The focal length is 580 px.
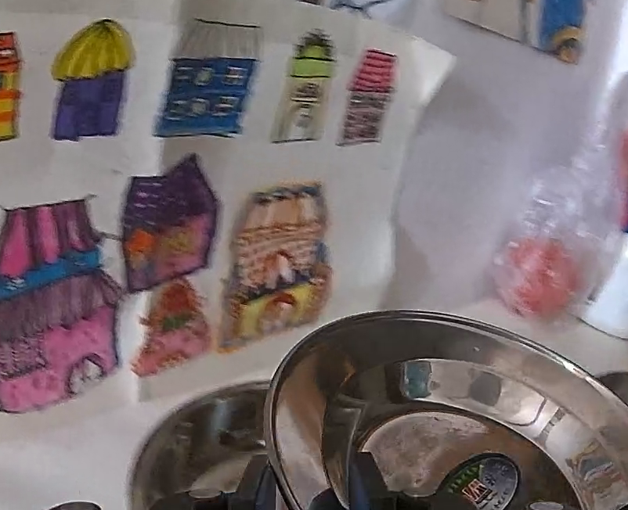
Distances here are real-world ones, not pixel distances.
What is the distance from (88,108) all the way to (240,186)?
0.102 metres

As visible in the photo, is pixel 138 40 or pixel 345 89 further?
pixel 345 89

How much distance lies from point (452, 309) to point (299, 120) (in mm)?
254

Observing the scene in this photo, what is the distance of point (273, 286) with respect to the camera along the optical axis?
0.361 m

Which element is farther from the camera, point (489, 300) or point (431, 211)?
point (489, 300)

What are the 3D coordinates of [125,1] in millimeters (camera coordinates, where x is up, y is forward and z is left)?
(116, 237, 83)

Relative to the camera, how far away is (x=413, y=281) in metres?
0.466

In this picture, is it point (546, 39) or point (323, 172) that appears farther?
point (546, 39)

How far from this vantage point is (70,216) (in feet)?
0.846

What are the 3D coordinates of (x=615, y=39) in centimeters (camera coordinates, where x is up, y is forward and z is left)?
(25.4, 56.9, -33.6)

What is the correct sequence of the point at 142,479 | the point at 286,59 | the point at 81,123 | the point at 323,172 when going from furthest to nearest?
the point at 323,172, the point at 286,59, the point at 81,123, the point at 142,479

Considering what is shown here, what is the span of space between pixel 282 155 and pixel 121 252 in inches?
4.28

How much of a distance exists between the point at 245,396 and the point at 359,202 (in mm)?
163

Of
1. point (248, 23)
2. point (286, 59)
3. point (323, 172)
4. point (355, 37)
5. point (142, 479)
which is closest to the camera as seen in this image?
point (142, 479)

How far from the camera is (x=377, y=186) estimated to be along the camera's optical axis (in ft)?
1.306

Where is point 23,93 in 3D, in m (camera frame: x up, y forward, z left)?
(0.072, 0.222, 0.123)

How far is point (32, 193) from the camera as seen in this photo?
242 millimetres

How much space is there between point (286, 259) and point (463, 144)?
184 mm

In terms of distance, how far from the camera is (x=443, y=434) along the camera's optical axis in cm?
18.9

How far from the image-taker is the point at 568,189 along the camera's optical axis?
0.464 meters

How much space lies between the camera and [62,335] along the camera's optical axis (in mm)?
277

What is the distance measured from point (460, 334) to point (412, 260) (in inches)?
9.69

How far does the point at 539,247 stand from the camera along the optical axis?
1.593ft
